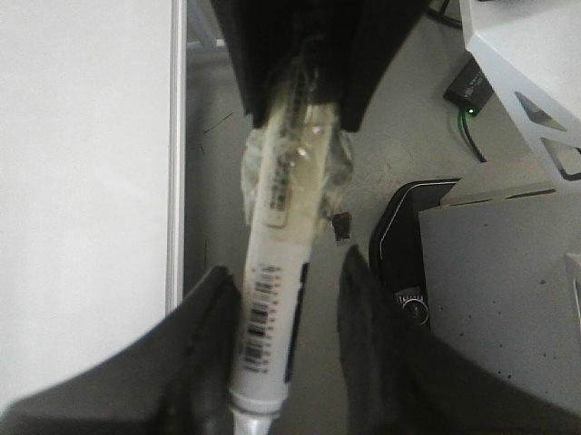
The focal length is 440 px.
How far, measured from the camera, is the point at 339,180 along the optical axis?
112 millimetres

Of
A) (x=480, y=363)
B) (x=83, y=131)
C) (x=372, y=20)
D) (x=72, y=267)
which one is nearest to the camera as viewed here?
(x=372, y=20)

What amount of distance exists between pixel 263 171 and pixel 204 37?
40.66 inches

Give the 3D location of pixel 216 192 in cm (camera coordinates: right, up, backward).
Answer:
(-19.1, 1.2, -113.6)

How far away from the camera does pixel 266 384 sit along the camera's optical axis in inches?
4.03

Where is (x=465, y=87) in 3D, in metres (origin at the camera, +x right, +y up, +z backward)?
(0.421, 0.266, -1.084)

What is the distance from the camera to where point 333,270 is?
1072 millimetres

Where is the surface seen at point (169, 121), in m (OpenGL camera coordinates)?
(-0.116, 0.072, -0.423)

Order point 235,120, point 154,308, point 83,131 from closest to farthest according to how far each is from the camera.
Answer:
point 83,131
point 154,308
point 235,120

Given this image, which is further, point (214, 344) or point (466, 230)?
point (466, 230)

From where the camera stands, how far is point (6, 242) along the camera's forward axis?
0.301 metres

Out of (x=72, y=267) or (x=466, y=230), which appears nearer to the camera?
(x=72, y=267)

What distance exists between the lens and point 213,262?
1.102m

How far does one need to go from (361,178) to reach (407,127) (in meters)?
0.172

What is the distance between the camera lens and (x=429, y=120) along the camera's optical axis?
43.85 inches

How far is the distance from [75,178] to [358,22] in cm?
31.6

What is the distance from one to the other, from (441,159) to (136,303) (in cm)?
89.2

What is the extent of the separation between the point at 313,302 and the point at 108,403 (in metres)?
1.035

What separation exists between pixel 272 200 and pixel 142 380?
0.161ft

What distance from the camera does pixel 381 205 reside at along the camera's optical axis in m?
1.087

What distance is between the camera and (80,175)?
1.141 feet

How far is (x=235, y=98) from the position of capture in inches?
46.67
